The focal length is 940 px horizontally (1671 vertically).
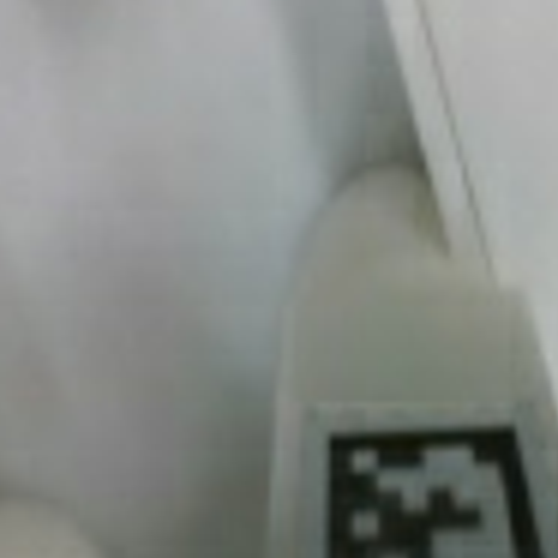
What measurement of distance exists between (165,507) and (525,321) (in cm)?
6.8

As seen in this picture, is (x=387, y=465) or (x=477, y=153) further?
(x=477, y=153)

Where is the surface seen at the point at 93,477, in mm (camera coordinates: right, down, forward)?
(-30, 18, 158)

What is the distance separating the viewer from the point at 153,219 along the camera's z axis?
15.0cm

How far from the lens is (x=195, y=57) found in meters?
0.146

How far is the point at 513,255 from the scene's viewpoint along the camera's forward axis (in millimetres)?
121

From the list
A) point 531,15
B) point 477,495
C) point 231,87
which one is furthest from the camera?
point 231,87

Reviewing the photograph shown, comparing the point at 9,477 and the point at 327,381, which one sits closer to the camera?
the point at 327,381

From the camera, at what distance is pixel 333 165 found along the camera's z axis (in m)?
0.148

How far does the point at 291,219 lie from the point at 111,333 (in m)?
0.031

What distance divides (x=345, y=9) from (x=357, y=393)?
0.187 feet

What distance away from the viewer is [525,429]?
89mm

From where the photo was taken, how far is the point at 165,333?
6.05 inches

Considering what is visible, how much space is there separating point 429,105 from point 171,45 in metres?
0.044

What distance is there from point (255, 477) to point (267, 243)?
23 millimetres

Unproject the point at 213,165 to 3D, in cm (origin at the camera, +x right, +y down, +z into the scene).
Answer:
(-1.0, -1.0, 14.8)

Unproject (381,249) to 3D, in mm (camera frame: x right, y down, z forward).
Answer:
(14, -2, 129)

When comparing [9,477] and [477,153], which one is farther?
[9,477]

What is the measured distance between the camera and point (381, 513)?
83mm

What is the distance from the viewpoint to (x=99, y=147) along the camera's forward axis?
14.9 centimetres

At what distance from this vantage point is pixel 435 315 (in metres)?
0.110

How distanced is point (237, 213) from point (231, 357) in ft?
0.045

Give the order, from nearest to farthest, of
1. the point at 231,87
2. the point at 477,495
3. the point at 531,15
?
the point at 477,495 → the point at 531,15 → the point at 231,87
